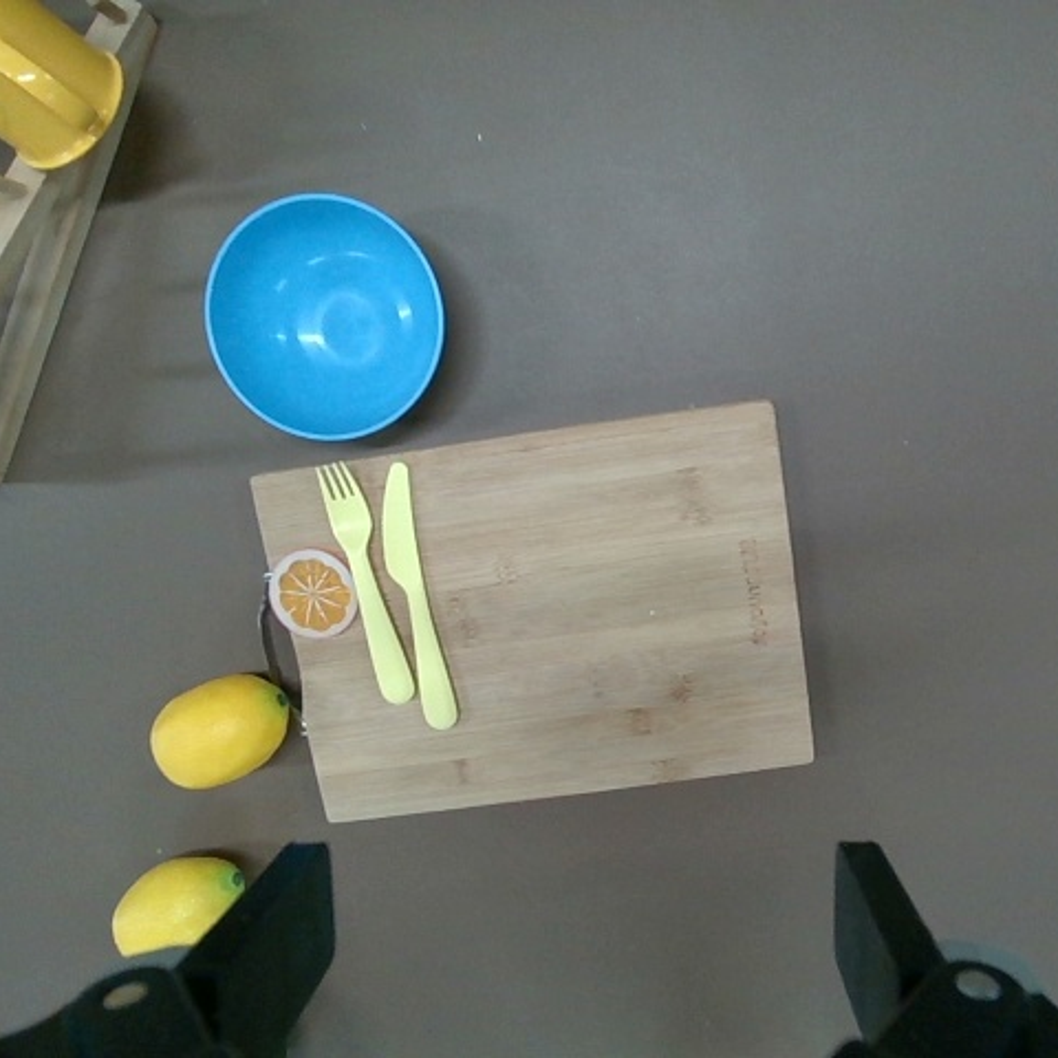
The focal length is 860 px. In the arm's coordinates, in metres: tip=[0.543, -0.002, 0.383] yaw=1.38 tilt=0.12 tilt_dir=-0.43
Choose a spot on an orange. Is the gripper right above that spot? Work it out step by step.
Orange: pixel (311, 585)
Where the gripper would land: (640, 514)
Offset right in the picture ≈ -0.210 m
Offset up in the picture ≈ -0.041 m
Picture right, in the arm's axes = (cos(yaw), sin(yaw)) = (cos(1.38), sin(1.38)) = (0.190, 0.982)
Picture up, in the arm's axes = (-sin(yaw), cos(yaw)) = (-0.982, 0.190)
Move = offset right × picture right + offset up × picture up = -0.210 × (0.190, 0.982) + (-0.041) × (-0.982, 0.190) = (0.000, -0.214) m
Target = tip + move = (0.543, -0.002) + (0.000, -0.214) = (0.543, -0.216) m
Distance to move = √(0.000² + (-0.214)²) = 0.214 m
Lined up (within 0.02 m)? 0.214 ≥ 0.02, so no
